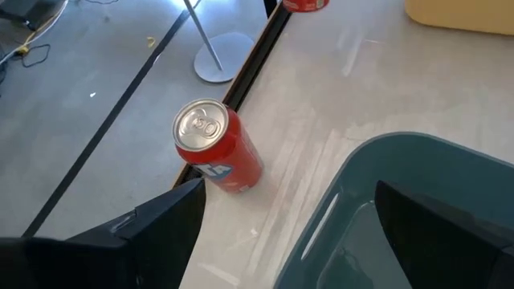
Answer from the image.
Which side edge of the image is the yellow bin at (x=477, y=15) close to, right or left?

right

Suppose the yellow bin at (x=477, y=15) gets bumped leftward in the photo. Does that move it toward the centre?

yes

